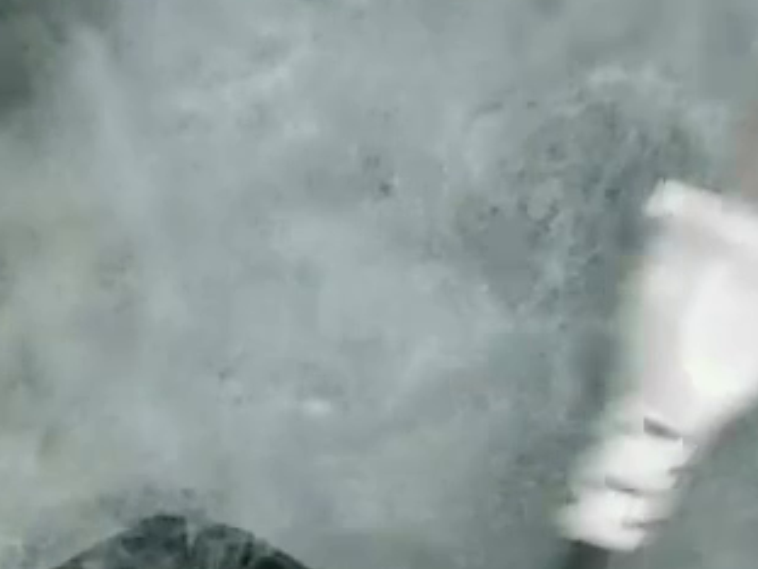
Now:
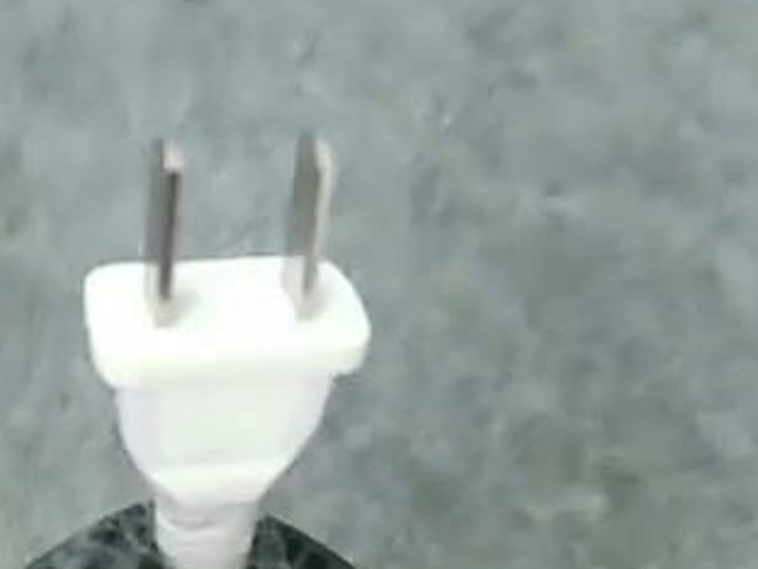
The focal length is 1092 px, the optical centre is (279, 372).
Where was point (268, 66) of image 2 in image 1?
out of view
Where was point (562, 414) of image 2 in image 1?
out of view
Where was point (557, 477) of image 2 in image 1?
out of view
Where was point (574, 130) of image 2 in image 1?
out of view
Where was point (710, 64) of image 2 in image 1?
out of view
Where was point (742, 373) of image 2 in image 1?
out of view
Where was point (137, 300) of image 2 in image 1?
moved
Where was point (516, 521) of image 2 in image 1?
out of view
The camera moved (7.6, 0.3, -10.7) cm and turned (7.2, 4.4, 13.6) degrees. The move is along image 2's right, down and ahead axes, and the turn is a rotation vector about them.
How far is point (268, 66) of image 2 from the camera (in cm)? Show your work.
Same point in image 1: out of view, so can't triangulate
Depth by eye ≈ 24.4 cm
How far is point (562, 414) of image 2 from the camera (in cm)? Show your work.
Same point in image 1: out of view, so can't triangulate
Depth by eye ≈ 26.7 cm
